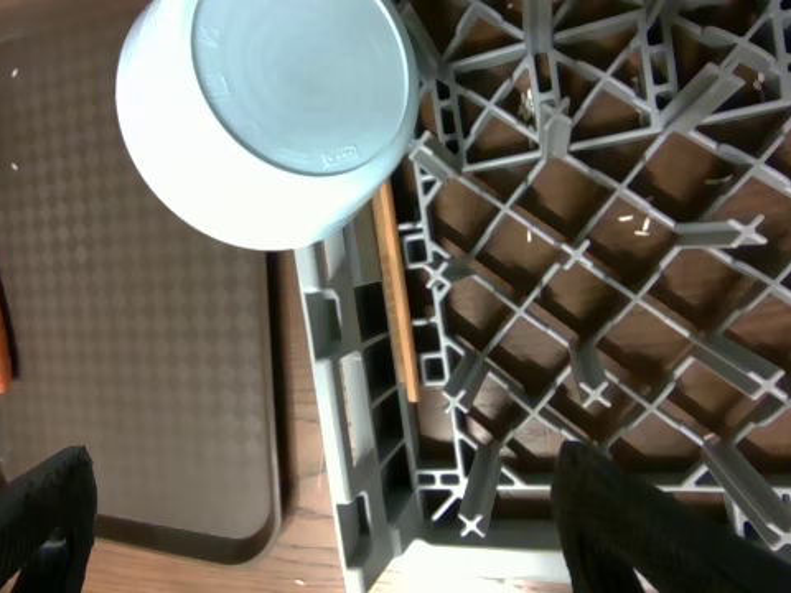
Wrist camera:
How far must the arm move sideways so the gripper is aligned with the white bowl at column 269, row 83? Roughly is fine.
2 cm left.
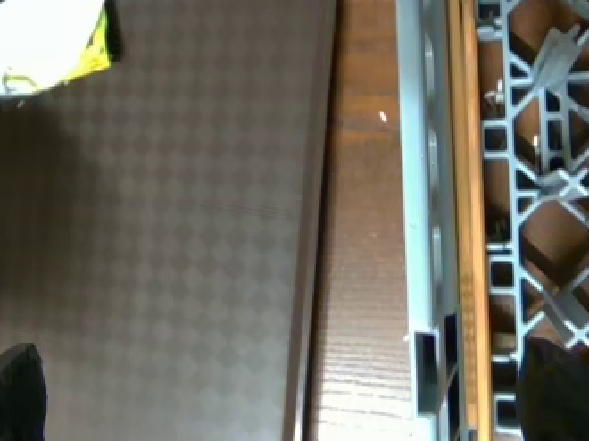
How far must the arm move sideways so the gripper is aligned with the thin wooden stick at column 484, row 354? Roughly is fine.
9 cm right.
